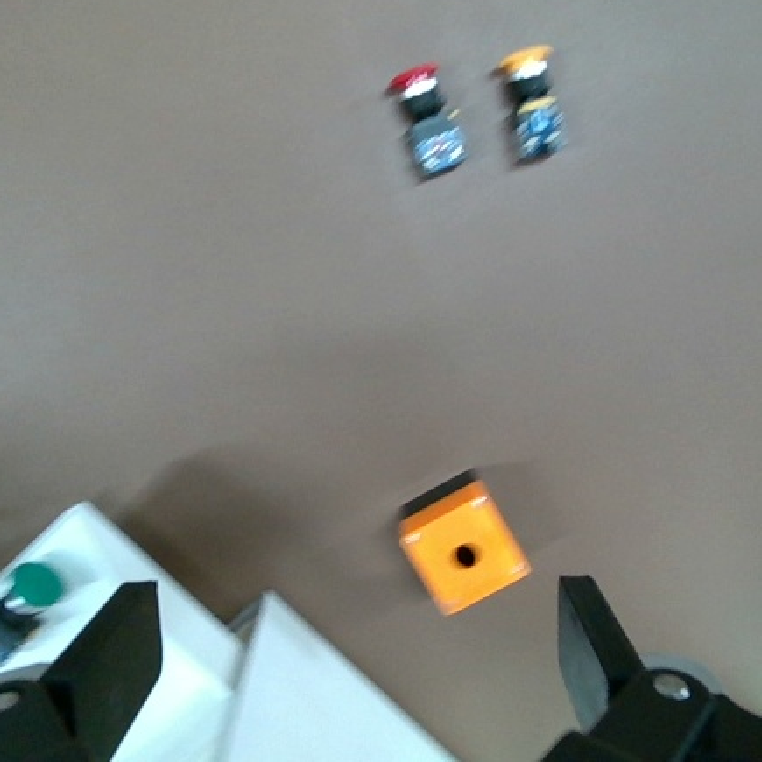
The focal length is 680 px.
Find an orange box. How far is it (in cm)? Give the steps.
Pixel: (459, 543)
Edge pixels: (429, 491), (488, 594)
Size in the image = √((488 − 429)² + (594 − 491)²) = 119 px
Real size ≈ 9.9 cm
Depth = focal length × real size / size in the image = 680 × 9.9 / 119 = 56.6 cm
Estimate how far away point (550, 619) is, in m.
0.613
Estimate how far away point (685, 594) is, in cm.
61.3
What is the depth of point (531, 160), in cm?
54.3
